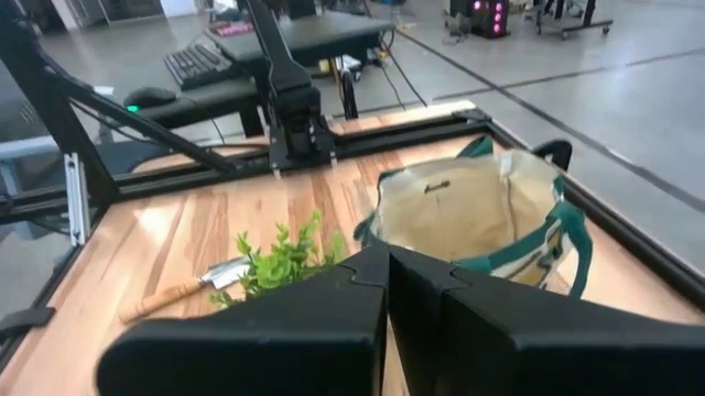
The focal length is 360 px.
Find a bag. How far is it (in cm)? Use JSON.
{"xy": [474, 209], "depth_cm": 41.3}
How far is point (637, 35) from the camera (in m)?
3.92
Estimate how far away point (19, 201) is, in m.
0.66
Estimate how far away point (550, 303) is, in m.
0.06
